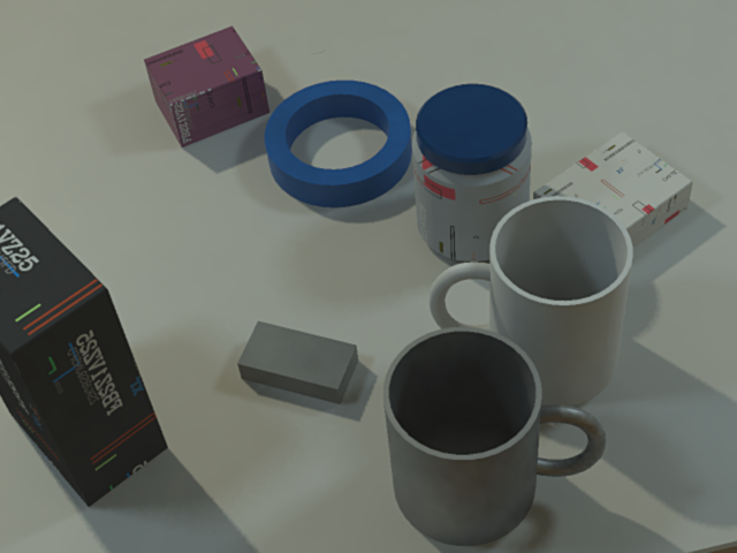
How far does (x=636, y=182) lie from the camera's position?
86.1 cm

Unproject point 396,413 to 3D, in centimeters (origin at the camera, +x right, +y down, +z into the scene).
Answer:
(1.6, 7.8, 72.6)

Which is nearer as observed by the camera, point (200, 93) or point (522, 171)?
point (522, 171)

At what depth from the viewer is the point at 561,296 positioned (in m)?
0.826

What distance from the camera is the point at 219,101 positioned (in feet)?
3.070

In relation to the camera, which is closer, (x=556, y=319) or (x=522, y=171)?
(x=556, y=319)

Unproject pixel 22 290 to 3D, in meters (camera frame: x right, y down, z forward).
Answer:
(-0.183, 0.008, 0.664)

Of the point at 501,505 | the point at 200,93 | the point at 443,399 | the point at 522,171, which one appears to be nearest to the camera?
the point at 501,505

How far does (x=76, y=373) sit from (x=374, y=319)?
22.7 cm

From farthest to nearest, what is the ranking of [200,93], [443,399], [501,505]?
[200,93] > [443,399] > [501,505]

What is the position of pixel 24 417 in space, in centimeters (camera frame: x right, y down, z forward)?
(-20.7, 8.5, 75.7)

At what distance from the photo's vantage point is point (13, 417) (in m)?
0.812

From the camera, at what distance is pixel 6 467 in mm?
789

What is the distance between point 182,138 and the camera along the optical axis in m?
0.945

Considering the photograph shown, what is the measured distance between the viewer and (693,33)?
988mm

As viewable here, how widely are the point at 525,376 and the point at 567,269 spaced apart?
123mm

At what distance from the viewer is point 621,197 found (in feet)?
2.801

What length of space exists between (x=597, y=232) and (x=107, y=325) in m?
0.294

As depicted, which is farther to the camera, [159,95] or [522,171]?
[159,95]

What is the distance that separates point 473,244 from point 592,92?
0.626ft

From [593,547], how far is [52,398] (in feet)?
1.039

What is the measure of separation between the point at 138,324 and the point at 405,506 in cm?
23.5

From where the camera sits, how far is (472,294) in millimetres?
847
